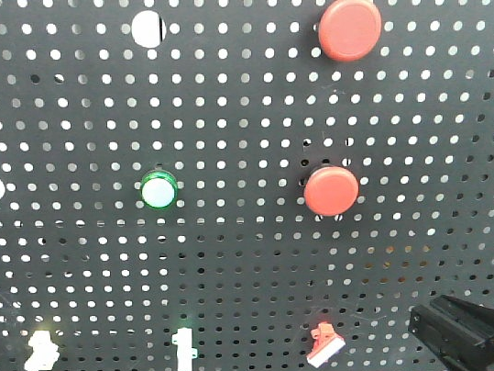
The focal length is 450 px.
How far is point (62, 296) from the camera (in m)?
0.387
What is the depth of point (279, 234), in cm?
36.6
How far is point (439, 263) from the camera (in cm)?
39.2
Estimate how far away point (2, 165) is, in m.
0.335
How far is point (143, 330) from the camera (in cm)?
40.5
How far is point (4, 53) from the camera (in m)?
0.299
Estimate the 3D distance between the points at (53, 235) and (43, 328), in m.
0.099
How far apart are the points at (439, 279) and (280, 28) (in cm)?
25.8
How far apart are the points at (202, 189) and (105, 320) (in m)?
0.149
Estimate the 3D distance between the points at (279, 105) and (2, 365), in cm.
34.3
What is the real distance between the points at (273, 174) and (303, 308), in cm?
13.3
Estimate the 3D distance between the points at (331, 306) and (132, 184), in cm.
20.7
